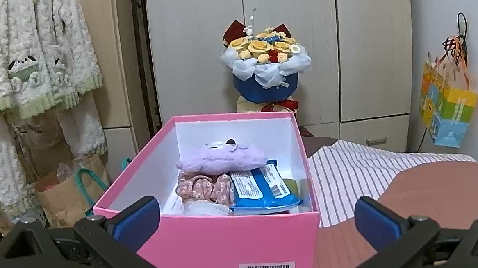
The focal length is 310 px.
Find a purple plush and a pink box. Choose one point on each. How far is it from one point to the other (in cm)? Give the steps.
Purple plush: at (217, 158), depth ≈ 38.4 cm
Pink box: at (192, 249), depth ≈ 24.9 cm
Difference in the image plane ≈ 6.8 cm
Depth difference = 38.4 − 24.9 = 13.5 cm
Distance = √(difference in the image plane² + depth difference²) = √(6.8² + 13.5²) = 15.1 cm
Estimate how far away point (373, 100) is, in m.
1.198
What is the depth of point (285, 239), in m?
0.240
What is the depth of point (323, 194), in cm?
44.8
